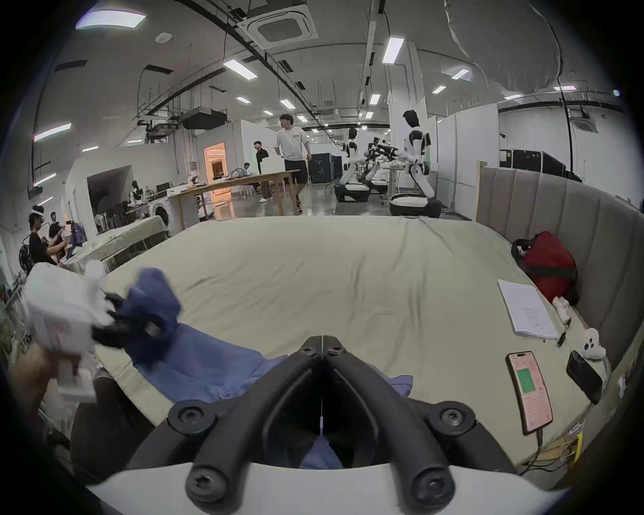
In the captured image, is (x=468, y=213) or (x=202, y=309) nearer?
(x=202, y=309)

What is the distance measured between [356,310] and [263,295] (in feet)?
0.738

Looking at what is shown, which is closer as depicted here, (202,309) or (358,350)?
(358,350)

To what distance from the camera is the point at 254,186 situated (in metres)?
6.118

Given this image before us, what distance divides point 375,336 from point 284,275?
1.020 feet

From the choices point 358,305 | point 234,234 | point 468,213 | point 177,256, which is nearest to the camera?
point 358,305

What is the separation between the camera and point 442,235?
726mm

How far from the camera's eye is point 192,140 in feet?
18.245

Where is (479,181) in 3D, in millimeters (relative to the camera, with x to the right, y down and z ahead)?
(930, -451, 810)

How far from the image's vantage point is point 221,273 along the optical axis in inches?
21.94

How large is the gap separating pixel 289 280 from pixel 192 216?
9.586ft

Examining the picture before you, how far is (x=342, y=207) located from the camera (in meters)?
3.494

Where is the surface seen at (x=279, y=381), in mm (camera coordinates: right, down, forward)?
(-19, 54, 70)

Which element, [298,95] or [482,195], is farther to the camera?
[298,95]

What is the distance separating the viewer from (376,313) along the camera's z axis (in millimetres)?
371

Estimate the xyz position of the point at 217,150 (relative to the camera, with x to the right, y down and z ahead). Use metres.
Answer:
(-4.104, -4.217, 5.931)

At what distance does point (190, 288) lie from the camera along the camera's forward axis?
18.92 inches

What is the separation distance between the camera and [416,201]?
7.231 feet

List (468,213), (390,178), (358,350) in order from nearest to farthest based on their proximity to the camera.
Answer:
1. (358,350)
2. (468,213)
3. (390,178)

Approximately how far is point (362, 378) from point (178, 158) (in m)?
8.793

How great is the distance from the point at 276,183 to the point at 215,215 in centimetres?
296.0

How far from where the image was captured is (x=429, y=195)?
2.205 meters

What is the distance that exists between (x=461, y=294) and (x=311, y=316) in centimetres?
36.4
